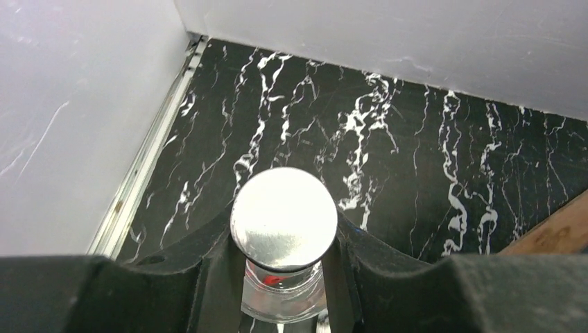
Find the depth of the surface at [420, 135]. Roughly 41.6 centimeters
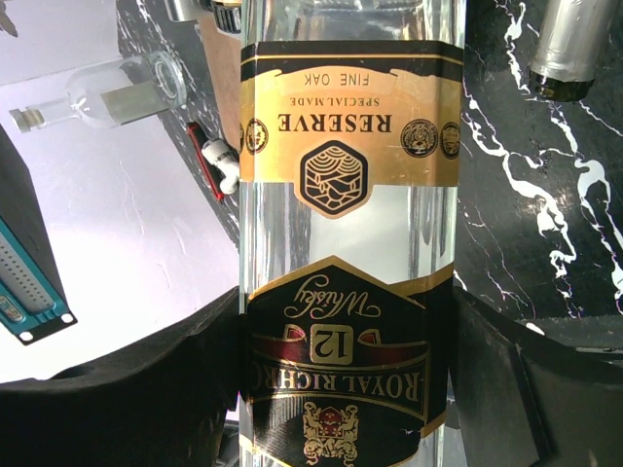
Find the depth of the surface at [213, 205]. Roughly 92.7 centimeters
